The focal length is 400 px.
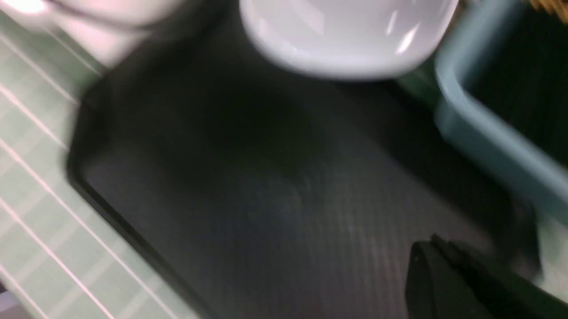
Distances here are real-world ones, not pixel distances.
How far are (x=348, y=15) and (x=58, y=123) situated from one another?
0.312 metres

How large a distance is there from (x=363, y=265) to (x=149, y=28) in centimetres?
32.6

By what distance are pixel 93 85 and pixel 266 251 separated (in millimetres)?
236

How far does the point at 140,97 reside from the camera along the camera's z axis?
419 mm

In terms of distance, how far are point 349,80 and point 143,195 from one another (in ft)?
0.806

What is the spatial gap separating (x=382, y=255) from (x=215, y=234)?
164 millimetres

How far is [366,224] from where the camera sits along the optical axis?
0.402m

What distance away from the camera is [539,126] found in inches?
17.08

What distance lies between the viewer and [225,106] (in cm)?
42.6

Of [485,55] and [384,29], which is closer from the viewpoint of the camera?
[384,29]

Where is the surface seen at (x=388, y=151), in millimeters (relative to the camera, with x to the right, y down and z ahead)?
(101, -16, 422)

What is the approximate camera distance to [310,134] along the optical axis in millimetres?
422

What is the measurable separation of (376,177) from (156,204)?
0.731ft

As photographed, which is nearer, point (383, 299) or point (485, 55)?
point (383, 299)

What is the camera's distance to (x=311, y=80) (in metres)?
0.437

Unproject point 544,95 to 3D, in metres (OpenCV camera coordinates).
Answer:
(0.276, -0.079, 0.443)

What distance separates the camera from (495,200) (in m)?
0.414

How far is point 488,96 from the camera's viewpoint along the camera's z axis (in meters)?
0.441

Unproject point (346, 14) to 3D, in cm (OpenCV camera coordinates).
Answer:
(5.1, -14.4, 38.1)

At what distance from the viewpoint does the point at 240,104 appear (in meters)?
0.427
